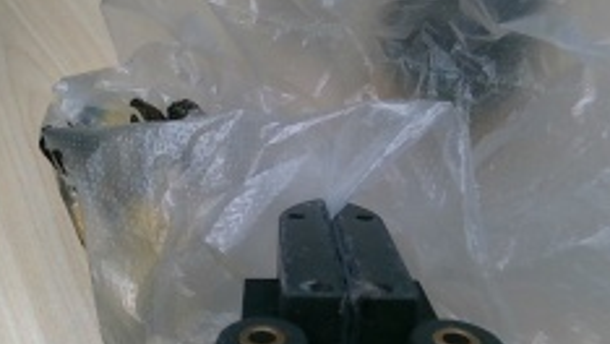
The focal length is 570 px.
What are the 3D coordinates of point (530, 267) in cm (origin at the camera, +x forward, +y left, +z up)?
(17.6, -6.9, -2.9)

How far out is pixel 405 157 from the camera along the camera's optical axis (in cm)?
15.7

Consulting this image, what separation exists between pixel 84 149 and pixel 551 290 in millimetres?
143

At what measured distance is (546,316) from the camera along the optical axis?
16.9cm

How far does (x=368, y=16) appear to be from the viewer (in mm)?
193

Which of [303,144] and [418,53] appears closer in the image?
[303,144]

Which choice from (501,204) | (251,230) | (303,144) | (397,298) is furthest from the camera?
(501,204)

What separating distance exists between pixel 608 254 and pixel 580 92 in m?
0.056

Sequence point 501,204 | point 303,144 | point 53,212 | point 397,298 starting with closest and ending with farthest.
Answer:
point 397,298 < point 303,144 < point 501,204 < point 53,212

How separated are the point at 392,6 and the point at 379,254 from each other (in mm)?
126

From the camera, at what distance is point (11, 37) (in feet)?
0.909

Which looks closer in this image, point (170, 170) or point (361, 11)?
point (170, 170)

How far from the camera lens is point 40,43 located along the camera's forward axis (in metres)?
0.273

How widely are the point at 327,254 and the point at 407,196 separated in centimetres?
6.8

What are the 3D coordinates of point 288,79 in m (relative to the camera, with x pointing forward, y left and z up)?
(0.193, 0.006, 0.031)

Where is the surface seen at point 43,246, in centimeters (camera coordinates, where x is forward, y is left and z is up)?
(20.5, 9.8, -2.8)

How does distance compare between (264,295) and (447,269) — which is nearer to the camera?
(264,295)

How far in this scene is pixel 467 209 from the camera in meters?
0.164

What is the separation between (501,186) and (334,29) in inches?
2.99

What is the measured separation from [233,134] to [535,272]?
10.1 centimetres

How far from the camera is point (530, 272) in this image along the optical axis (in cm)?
17.6

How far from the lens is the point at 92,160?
155 mm

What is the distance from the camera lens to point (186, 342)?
131mm
